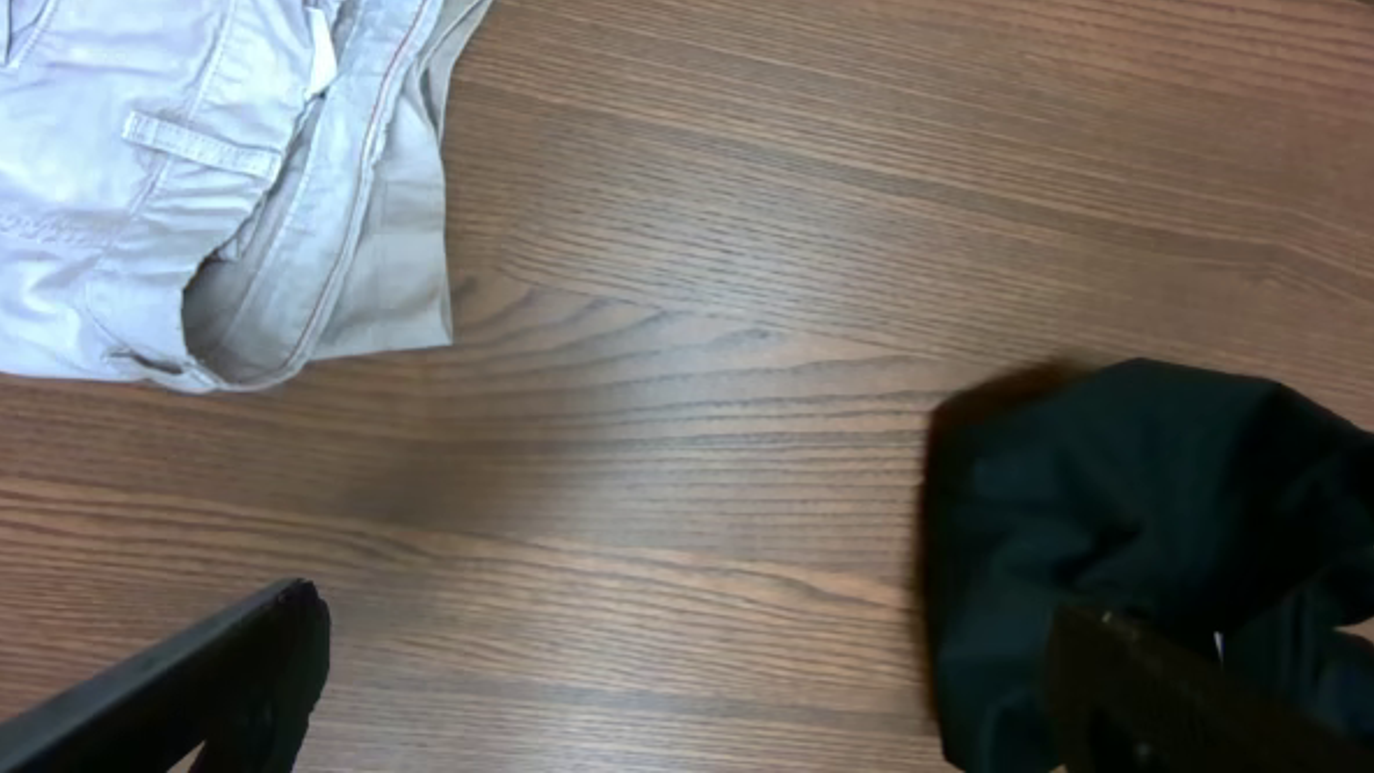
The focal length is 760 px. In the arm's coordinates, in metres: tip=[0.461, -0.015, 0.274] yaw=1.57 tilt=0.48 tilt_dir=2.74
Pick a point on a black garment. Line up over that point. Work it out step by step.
Black garment: at (1152, 516)
Where the gripper would land: (571, 416)
Offset right in the image ≈ 0.273 m
Offset up in the image ≈ -0.044 m
Image right, in the arm's axes = (cos(yaw), sin(yaw)) = (cos(1.57), sin(1.57)) = (0.001, 1.000)
Image up, in the arm's axes = (-sin(yaw), cos(yaw)) = (-1.000, 0.001)
Move = offset right × image right + offset up × image up = 0.273 × (0.001, 1.000) + (-0.044) × (-1.000, 0.001) = (0.044, 0.273) m
Goal = tip + move = (0.461, -0.015) + (0.044, 0.273) = (0.505, 0.258) m
Length of the move = √(0.044² + 0.273²) = 0.277 m
Lined up to begin with (within 0.02 m)? 0.277 ≥ 0.02, so no
